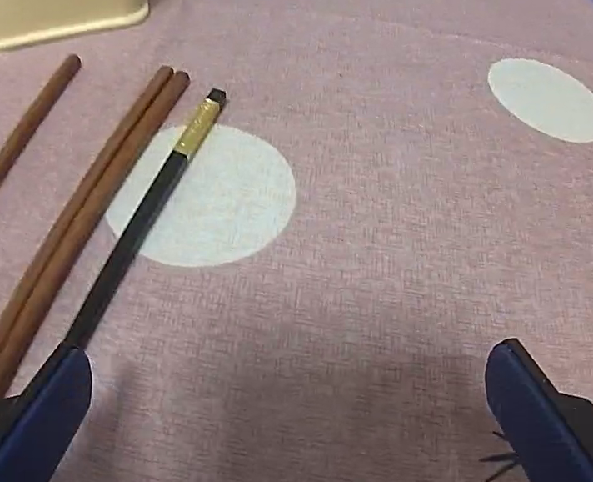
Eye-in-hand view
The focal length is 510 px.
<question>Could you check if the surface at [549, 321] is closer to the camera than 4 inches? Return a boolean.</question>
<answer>False</answer>
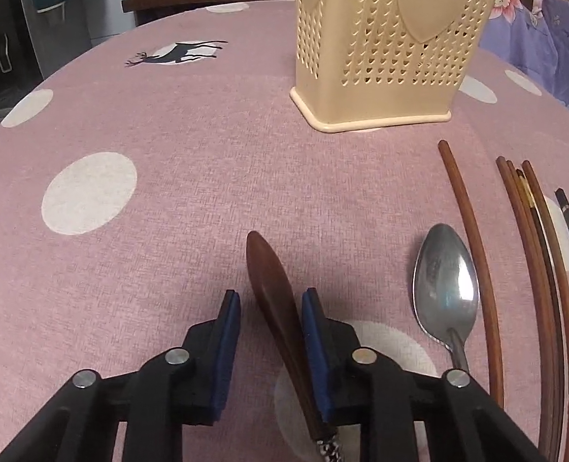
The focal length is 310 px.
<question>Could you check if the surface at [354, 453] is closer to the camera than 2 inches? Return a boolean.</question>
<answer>False</answer>
